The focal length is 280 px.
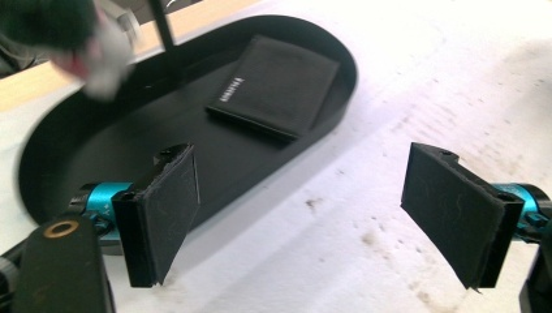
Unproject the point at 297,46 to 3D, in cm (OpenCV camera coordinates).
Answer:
(2.2, -11.6, 29.8)

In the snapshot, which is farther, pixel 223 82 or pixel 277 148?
pixel 223 82

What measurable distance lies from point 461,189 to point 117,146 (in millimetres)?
253

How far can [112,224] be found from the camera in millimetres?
75

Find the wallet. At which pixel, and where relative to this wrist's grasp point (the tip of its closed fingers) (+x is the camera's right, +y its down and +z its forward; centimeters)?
[276, 84], offset (-0.9, -7.7, 15.9)

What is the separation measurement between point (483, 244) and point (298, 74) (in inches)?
9.24

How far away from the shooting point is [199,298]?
18.8 cm

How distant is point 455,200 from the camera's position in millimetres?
80

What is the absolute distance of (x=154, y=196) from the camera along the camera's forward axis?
7.4cm

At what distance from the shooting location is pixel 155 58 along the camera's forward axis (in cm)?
26.4

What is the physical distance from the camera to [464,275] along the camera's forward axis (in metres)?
0.08

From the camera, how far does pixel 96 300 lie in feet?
0.15

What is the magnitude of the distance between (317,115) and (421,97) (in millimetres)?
124

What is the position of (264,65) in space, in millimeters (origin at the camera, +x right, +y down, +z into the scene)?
(-11, -91, 284)

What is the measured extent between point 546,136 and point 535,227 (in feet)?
0.95

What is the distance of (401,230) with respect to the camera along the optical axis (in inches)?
8.67

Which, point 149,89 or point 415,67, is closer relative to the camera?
point 149,89
